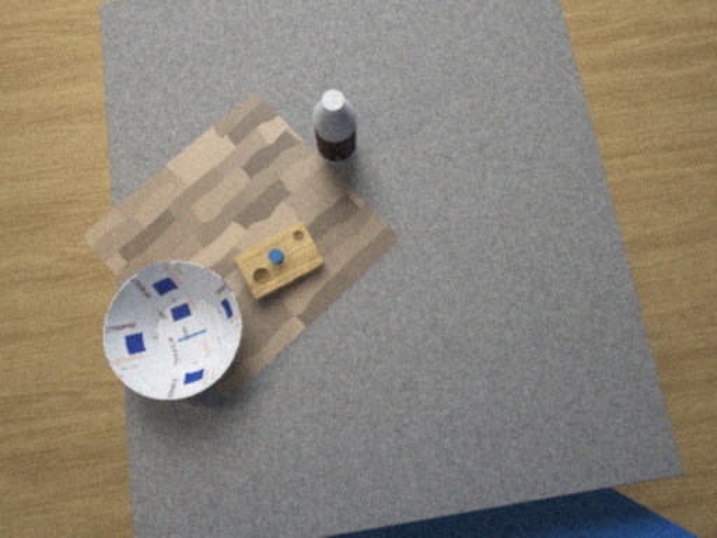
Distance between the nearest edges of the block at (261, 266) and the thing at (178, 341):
0.039 m
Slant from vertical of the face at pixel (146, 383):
32°
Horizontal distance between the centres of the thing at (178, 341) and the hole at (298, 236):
0.221 m
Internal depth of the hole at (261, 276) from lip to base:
0.016 m
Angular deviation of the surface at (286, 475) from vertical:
90°
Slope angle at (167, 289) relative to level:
54°
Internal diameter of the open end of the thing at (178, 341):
0.189 m
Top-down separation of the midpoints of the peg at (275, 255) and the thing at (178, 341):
0.174 m
